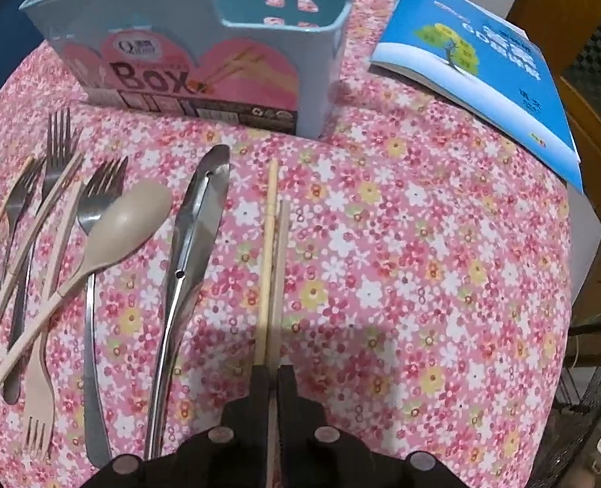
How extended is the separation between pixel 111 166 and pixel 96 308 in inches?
3.40

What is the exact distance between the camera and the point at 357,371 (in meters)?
0.125

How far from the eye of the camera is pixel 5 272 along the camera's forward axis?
0.134 metres

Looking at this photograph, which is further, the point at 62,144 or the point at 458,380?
the point at 62,144

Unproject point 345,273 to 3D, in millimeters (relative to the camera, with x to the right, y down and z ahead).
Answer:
(20, 13, 140)

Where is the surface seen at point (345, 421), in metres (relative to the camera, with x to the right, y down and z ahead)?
(0.021, 0.076, 0.118)

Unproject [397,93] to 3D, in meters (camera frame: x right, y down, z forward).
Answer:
(0.067, -0.105, 0.189)

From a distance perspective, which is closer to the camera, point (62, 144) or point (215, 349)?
point (215, 349)

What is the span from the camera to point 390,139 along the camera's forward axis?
0.185 metres

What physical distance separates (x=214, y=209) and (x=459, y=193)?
136 millimetres

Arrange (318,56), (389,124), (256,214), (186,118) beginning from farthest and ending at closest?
(389,124) > (186,118) > (256,214) > (318,56)

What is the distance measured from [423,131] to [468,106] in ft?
0.144

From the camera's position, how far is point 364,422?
4.64 inches

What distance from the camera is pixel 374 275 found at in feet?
0.463

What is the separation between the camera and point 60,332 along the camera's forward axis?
12.4cm

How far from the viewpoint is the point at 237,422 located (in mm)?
74

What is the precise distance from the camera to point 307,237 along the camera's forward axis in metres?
0.145

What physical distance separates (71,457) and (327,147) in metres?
0.222

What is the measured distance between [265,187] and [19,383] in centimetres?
18.4

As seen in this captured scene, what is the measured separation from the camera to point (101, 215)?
0.453 ft

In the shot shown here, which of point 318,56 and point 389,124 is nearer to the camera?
point 318,56

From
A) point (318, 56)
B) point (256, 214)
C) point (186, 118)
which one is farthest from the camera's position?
point (186, 118)

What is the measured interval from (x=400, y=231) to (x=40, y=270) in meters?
0.203
